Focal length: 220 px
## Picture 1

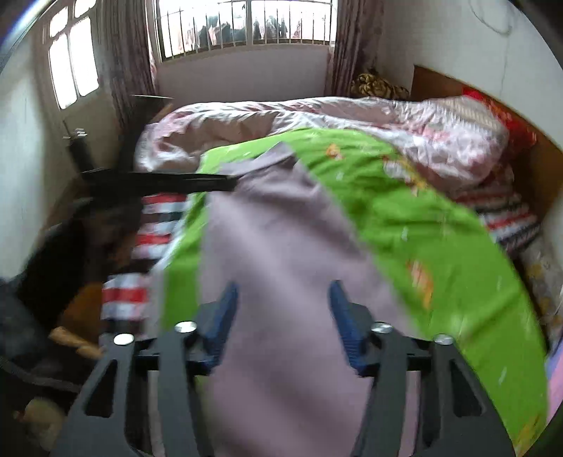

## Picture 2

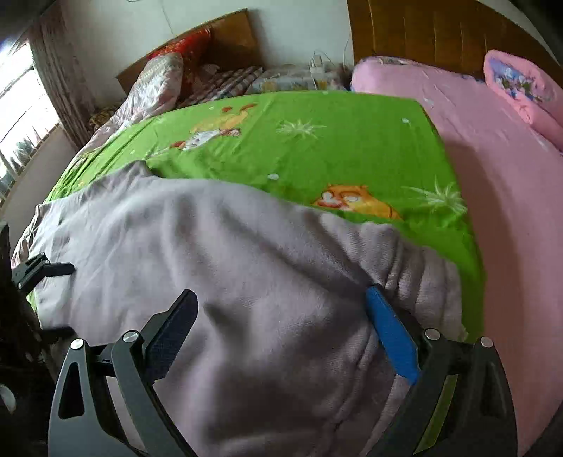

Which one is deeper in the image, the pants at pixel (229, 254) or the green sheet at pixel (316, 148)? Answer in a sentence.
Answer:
Comparing the green sheet at pixel (316, 148) with the pants at pixel (229, 254), the object at greater depth is the green sheet.
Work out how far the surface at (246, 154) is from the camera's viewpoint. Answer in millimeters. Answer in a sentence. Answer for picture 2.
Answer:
The estimated depth of the surface at (246, 154) from the camera is 251 mm.
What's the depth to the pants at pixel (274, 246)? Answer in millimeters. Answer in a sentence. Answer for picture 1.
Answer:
From where the picture was taken, the pants at pixel (274, 246) is about 267 mm away.
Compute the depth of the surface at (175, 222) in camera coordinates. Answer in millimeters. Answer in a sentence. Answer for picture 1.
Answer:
Relative to the camera, the surface at (175, 222) sits at a depth of 536 mm.
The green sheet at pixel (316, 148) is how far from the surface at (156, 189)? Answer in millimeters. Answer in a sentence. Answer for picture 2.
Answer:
Taking depth into account, the surface at (156, 189) and the green sheet at pixel (316, 148) are 192 mm apart.
